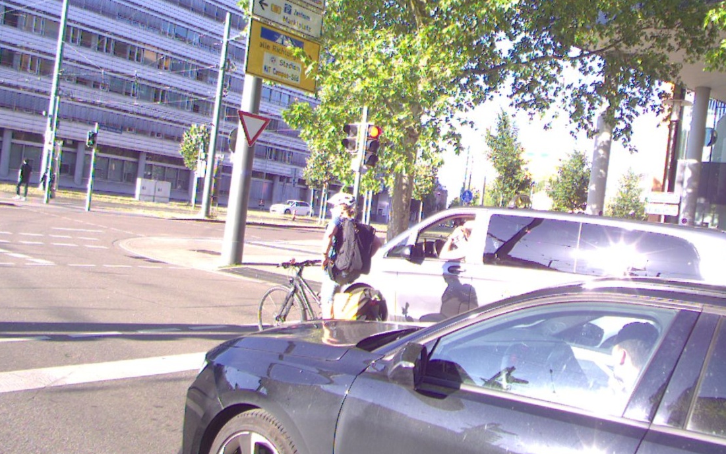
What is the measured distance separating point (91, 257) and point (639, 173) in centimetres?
4646

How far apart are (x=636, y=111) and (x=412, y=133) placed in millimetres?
9115

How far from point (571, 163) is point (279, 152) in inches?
1755

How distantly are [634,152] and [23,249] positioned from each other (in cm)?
1607

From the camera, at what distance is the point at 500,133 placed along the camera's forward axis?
37.6 metres

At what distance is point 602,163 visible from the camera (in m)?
29.4

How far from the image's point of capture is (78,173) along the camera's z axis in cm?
6325

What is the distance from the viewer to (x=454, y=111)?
1588 cm

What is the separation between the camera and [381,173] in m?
15.7

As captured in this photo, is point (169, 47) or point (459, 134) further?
point (169, 47)

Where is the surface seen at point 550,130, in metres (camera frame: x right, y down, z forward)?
(5.13, -2.53, 17.22)

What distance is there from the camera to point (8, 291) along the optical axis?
9.19m

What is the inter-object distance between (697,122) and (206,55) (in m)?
52.7

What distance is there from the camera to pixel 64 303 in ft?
28.6

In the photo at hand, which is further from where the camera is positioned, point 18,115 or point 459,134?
point 18,115

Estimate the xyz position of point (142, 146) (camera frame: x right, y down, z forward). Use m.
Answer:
(-21.20, -7.61, 67.07)

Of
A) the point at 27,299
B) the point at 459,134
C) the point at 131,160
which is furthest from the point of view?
the point at 131,160

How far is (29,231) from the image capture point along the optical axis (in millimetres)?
18359

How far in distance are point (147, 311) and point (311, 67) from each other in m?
7.84

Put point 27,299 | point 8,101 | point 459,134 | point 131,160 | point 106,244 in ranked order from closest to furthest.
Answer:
point 27,299
point 459,134
point 106,244
point 8,101
point 131,160

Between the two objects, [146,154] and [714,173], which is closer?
[714,173]

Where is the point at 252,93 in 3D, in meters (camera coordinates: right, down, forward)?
(-12.31, -14.67, 76.53)

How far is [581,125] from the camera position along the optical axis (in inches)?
701
